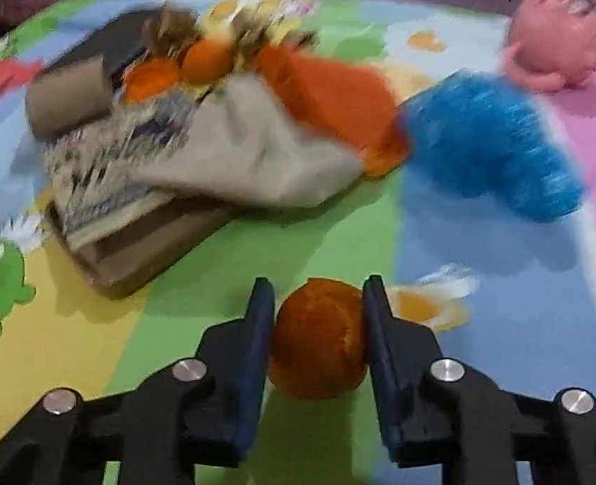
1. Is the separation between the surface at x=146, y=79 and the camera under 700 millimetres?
Yes
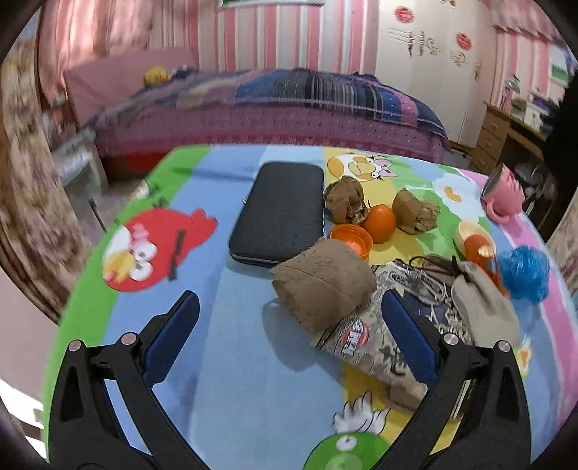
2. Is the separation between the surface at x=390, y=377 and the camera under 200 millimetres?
Yes
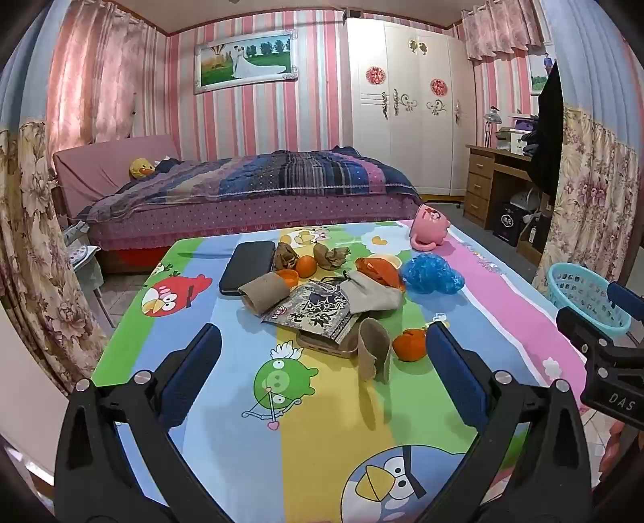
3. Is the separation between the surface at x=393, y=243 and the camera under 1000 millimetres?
Yes
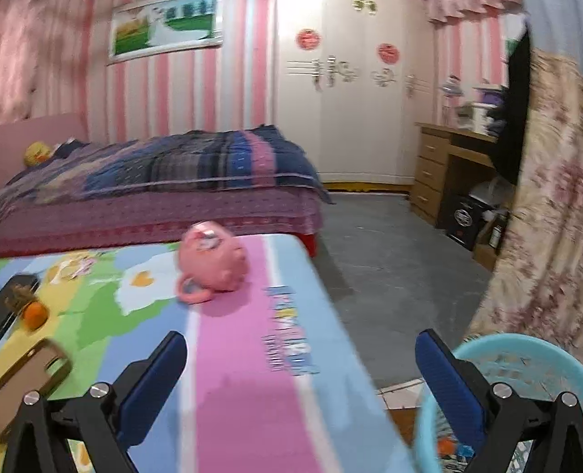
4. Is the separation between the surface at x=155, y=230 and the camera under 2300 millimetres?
Yes
